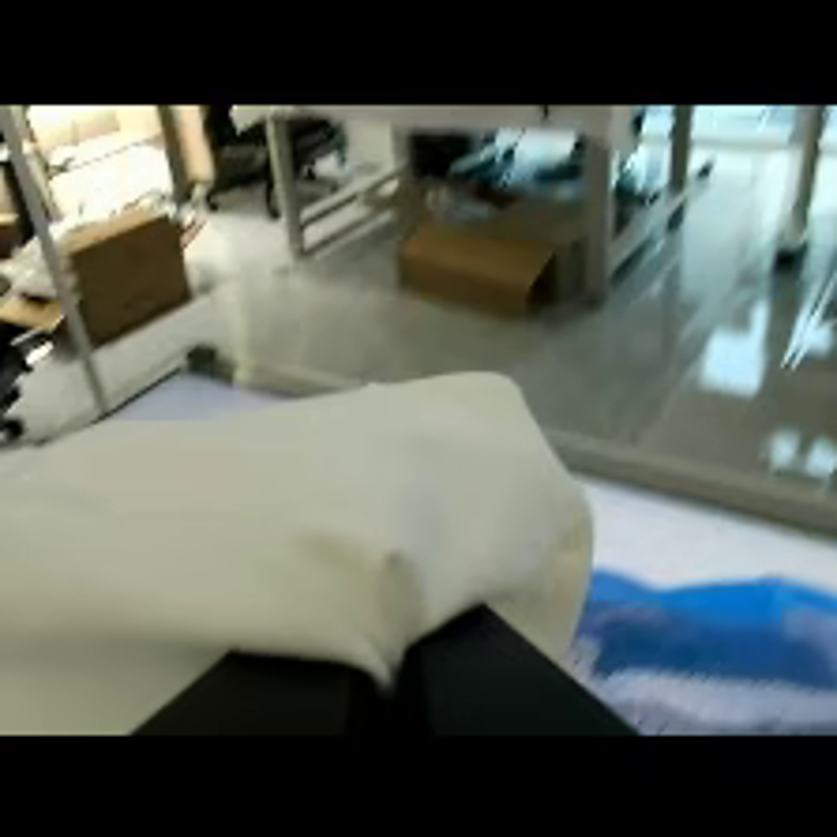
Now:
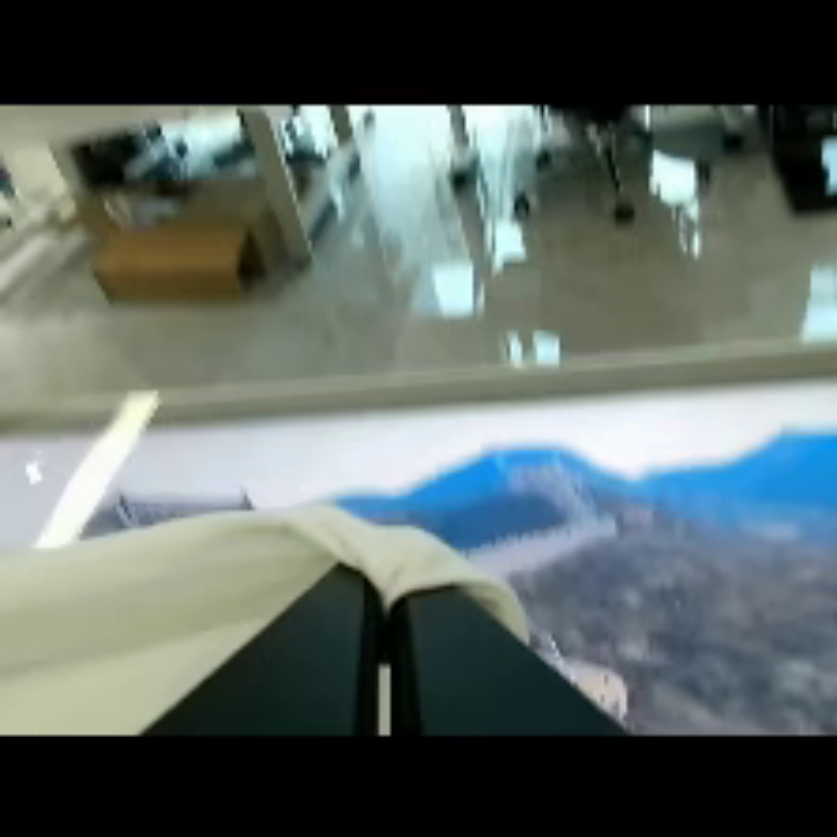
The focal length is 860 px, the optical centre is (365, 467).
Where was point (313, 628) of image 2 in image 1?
on the gripper
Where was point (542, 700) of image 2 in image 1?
on the gripper
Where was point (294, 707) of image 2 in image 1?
on the gripper
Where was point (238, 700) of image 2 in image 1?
on the gripper
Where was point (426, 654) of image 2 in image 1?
on the gripper
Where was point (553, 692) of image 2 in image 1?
on the gripper
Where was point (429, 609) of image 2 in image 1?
on the gripper
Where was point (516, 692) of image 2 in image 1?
on the gripper
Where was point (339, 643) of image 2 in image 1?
on the gripper
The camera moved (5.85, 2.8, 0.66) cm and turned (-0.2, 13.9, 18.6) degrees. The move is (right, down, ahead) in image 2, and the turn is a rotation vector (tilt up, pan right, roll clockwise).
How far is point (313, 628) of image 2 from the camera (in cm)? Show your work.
Same point in image 1: it moves with the camera, so can't triangulate
Depth ≈ 12.6 cm
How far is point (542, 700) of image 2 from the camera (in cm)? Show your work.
Same point in image 1: it moves with the camera, so can't triangulate
Depth ≈ 10.4 cm
